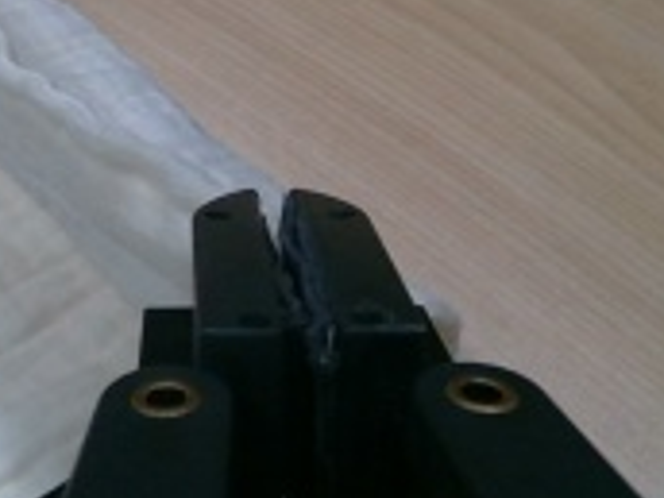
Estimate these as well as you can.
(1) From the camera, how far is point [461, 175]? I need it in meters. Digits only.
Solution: 0.216
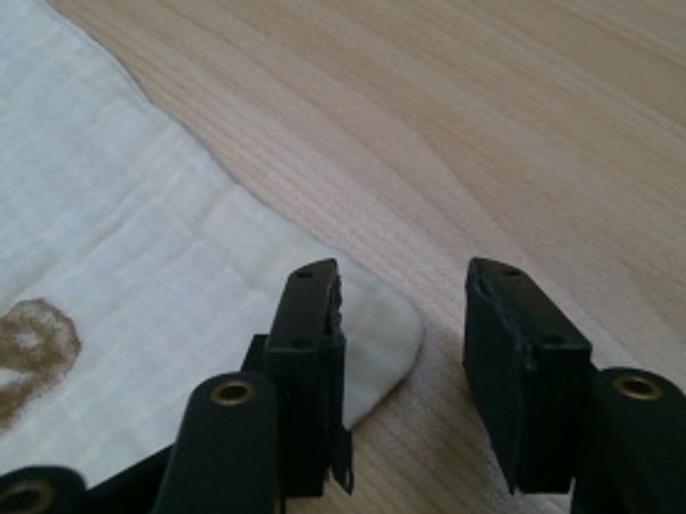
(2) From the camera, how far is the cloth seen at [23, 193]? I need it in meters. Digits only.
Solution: 0.140
